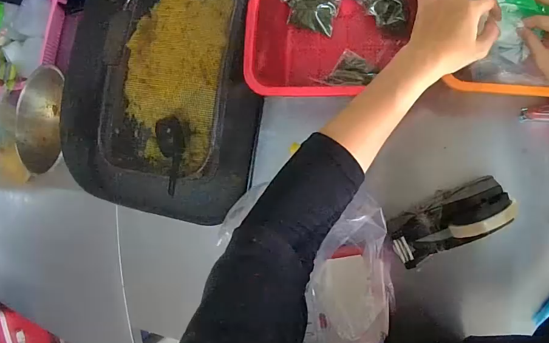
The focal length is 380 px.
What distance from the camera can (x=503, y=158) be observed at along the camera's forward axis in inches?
17.68

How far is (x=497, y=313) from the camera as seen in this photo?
17.34 inches

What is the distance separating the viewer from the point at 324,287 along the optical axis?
0.38 metres

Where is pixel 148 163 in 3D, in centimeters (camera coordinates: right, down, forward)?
(-19.0, -0.8, 53.8)

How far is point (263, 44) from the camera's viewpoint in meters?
0.46

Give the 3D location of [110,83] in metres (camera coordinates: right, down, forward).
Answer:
(-0.263, -0.124, 0.531)

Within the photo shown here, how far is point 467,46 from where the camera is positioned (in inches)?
12.30

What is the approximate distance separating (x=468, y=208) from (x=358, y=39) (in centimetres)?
27.9

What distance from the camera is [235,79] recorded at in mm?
479

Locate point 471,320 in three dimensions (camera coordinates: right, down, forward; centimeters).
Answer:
(26.4, 22.2, 45.2)

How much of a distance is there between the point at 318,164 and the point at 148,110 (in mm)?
332

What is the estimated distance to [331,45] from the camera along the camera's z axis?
0.50 m

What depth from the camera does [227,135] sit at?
50.5cm

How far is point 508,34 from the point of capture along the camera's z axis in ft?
1.17
